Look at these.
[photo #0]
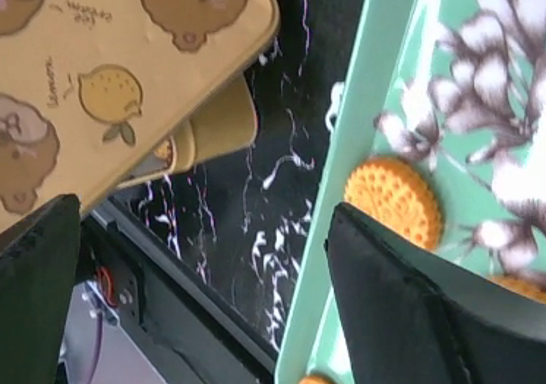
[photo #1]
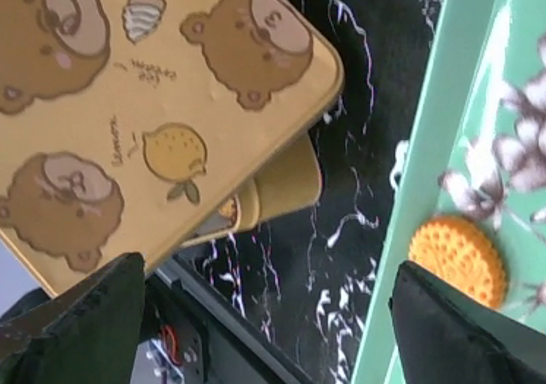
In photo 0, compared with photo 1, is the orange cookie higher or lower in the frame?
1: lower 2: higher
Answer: 2
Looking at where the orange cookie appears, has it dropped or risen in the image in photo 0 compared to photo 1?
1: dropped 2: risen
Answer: 2
